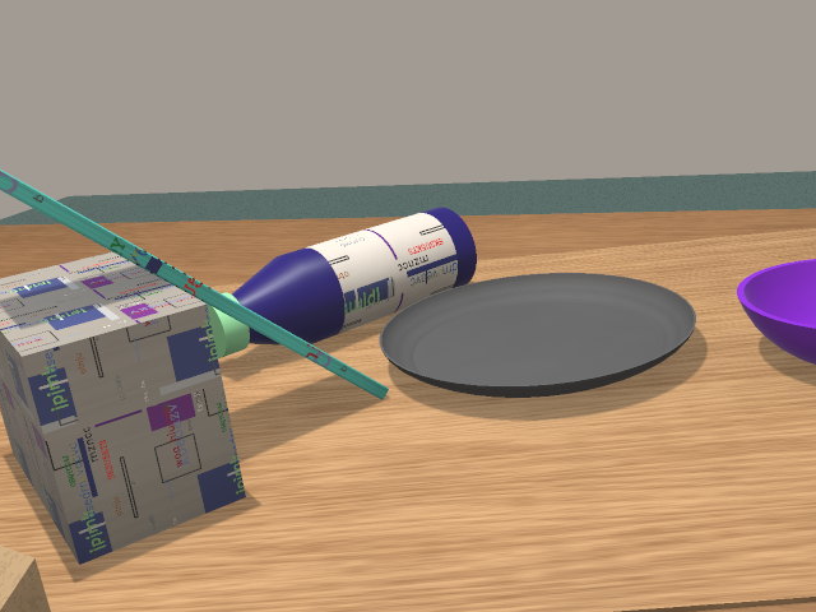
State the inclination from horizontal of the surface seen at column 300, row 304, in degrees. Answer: 78
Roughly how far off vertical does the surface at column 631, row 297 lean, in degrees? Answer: 56
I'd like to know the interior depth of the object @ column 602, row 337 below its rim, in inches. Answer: 0.5
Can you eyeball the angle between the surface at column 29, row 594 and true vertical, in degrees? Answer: 0
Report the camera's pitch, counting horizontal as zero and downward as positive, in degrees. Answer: 19
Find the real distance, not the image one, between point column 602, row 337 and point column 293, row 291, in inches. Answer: 6.0
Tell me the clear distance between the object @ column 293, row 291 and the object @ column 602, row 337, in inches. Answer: 0.5
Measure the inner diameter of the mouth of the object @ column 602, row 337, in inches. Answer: 5.8
